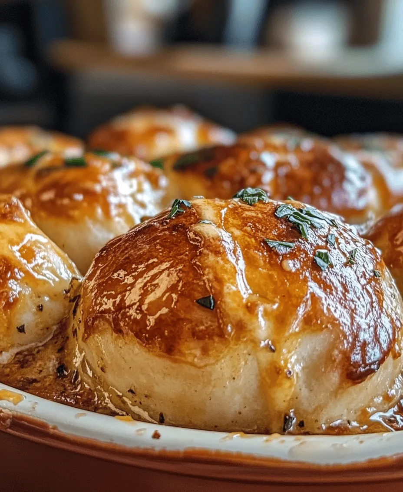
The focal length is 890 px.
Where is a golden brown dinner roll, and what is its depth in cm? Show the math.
Pixel: (278, 175)
Edge pixels: (163, 163), (375, 190)
Size in pixels = sqrt((375 - 163)^2 + (190 - 163)^2) = 214 px
Physical size ≈ 6.8 cm
Distance = focal length * physical size / size in pixels = 890 * 6.8 / 214 = 28.3 cm
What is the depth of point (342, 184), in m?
0.282
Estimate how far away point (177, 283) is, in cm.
20.3
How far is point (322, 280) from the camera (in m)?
0.206
